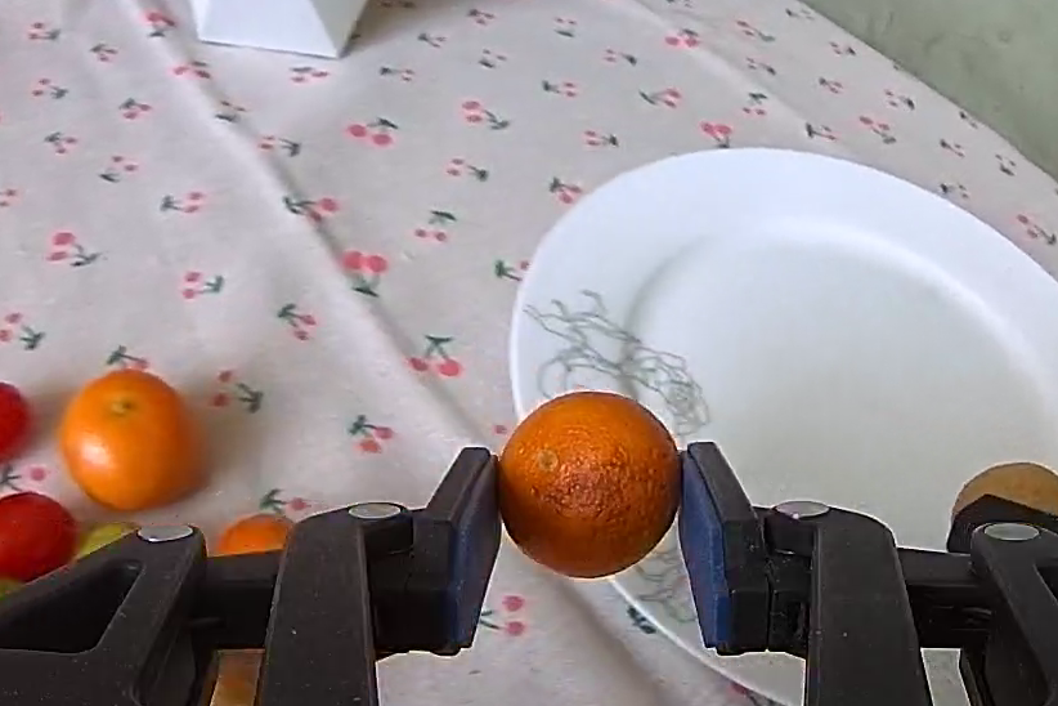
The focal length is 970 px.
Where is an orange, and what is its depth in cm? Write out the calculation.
Location: (591, 473)
Endpoints: (588, 392), (588, 577)
Apparent size = 577 - 392 = 185 px
Physical size ≈ 2.8 cm
Distance = focal length * physical size / apparent size = 970 * 2.8 / 185 = 14.7 cm
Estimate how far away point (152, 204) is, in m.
0.268
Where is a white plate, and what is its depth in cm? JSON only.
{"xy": [812, 316], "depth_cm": 29.3}
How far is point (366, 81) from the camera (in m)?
0.337
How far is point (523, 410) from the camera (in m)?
0.229
